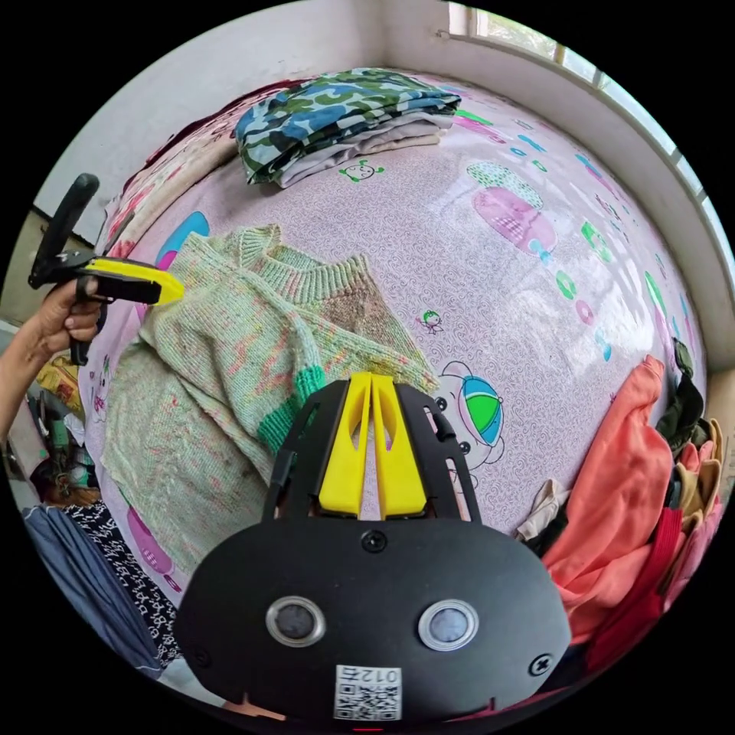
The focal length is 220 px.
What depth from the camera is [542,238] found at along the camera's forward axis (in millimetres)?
262

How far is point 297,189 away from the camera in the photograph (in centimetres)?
29.6

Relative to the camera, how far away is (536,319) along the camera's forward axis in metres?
0.245

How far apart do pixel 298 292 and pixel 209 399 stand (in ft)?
0.551

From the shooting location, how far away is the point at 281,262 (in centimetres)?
24.4

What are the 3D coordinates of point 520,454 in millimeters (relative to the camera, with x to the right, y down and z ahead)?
(193, 102, 224)

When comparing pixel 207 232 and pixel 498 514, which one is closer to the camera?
pixel 498 514

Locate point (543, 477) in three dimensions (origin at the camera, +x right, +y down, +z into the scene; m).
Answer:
(0.238, 0.141, 0.216)

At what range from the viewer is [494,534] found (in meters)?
0.044

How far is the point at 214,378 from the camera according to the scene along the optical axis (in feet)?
0.699

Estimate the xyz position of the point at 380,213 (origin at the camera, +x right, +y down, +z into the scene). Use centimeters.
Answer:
(1.7, -24.3, 27.4)

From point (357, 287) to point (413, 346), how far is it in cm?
9.4

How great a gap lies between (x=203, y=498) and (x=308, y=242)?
39.9 centimetres

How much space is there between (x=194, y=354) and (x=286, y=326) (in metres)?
0.130

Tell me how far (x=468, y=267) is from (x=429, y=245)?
61 millimetres

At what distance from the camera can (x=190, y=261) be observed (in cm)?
23.9

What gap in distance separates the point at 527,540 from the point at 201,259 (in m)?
0.621

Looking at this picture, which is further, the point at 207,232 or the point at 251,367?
the point at 207,232

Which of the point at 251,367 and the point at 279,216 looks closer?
the point at 251,367

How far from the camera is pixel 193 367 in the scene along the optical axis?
0.211 meters

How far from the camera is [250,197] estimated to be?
0.305 m
